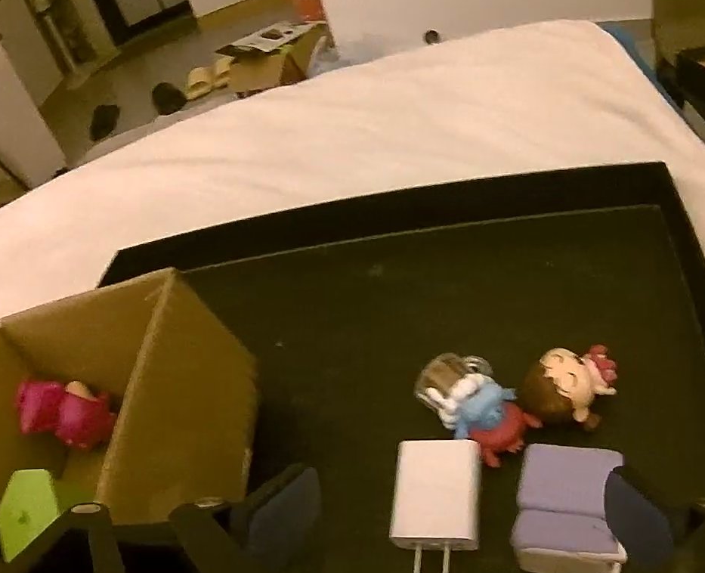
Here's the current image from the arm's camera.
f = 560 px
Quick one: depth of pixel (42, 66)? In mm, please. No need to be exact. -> Its depth is about 2662 mm.
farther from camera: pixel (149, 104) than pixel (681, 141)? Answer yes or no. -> Yes
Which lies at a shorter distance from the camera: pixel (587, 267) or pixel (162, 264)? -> Pixel (587, 267) is nearer the lens.
